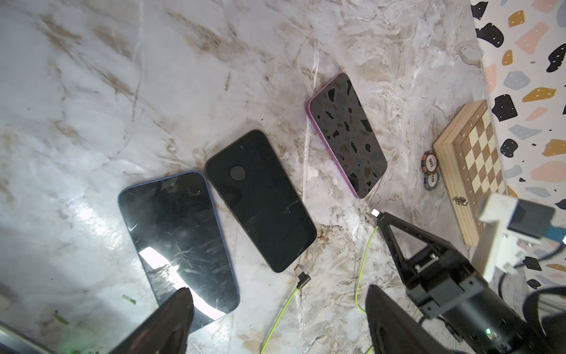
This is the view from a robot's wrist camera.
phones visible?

yes

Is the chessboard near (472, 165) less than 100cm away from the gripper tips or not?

yes

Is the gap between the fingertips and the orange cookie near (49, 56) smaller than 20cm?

not in the image

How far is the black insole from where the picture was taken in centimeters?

no black insole in view

